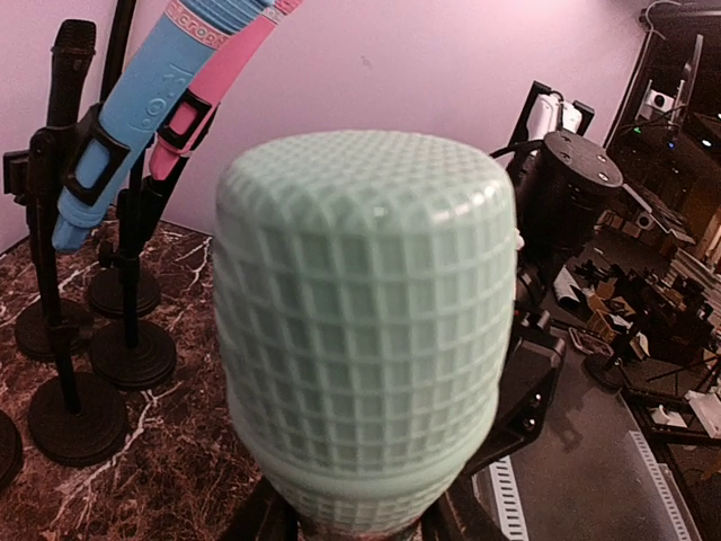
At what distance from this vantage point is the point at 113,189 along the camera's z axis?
0.617 ft

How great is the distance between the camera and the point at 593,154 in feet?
0.67

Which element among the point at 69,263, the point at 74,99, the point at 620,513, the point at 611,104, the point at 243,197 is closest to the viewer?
the point at 243,197

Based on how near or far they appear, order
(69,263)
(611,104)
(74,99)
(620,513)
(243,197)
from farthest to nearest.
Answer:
1. (611,104)
2. (69,263)
3. (620,513)
4. (74,99)
5. (243,197)

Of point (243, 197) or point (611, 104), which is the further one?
point (611, 104)

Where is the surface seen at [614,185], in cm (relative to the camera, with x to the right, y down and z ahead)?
(15.2, -5.0, 18.3)

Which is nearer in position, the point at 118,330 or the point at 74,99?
the point at 74,99

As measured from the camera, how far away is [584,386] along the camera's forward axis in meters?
0.66

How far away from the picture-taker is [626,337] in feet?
2.20

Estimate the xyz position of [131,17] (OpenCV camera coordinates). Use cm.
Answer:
(-44.2, -51.3, 57.3)

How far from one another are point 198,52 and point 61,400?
1.196ft

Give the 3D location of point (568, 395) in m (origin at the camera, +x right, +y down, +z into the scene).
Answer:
(0.407, 0.229, 0.621)

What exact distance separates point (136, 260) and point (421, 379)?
391mm

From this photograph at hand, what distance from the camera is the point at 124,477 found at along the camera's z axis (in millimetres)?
291

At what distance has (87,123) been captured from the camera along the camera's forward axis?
16.2 centimetres

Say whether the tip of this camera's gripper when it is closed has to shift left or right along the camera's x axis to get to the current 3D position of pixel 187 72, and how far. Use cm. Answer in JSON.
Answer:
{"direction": "left", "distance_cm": 8.0}

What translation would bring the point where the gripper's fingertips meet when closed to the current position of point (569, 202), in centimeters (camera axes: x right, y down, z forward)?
(12.0, -9.3, 9.9)

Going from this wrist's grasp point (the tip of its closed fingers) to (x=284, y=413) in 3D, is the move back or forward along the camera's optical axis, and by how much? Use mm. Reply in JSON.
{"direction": "back", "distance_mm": 44}

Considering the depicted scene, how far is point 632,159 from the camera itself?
65.6 cm

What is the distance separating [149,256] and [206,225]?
0.22 meters

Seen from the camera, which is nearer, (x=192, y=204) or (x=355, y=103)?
(x=355, y=103)

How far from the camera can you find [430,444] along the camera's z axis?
49 millimetres

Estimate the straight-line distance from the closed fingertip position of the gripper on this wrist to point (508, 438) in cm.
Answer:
11.8

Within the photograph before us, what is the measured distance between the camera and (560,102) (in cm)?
40.3

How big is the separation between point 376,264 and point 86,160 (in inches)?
7.99

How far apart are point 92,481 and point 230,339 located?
0.37 meters

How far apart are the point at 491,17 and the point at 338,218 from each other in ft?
2.41
